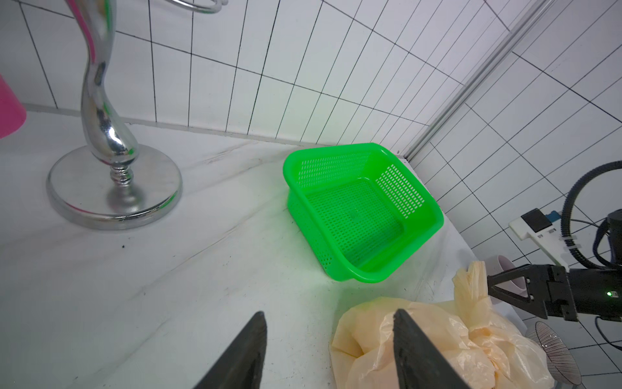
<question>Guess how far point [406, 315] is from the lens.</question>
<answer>8.4cm</answer>
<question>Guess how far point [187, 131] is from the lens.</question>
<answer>45.1cm</answer>
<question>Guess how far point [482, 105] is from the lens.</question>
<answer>72.2cm</answer>
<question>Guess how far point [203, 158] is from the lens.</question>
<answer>42.8cm</answer>
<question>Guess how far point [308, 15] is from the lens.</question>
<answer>41.7cm</answer>
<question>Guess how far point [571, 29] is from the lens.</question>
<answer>56.2cm</answer>
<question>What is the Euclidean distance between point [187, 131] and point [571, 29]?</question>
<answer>97.0cm</answer>
